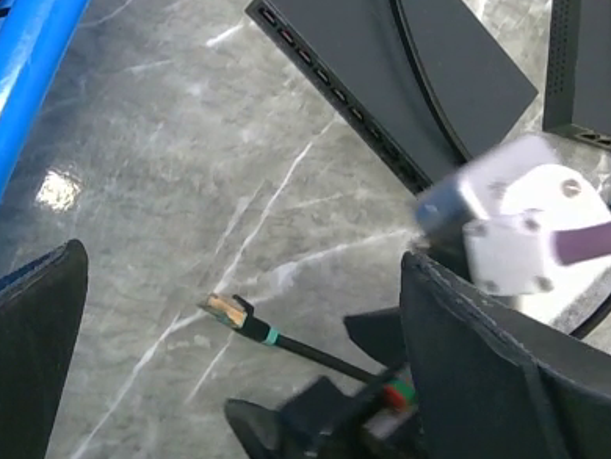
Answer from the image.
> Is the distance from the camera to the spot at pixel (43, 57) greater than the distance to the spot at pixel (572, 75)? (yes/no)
no
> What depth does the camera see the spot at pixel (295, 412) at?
18.3 centimetres
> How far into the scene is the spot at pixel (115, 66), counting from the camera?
30.1 centimetres
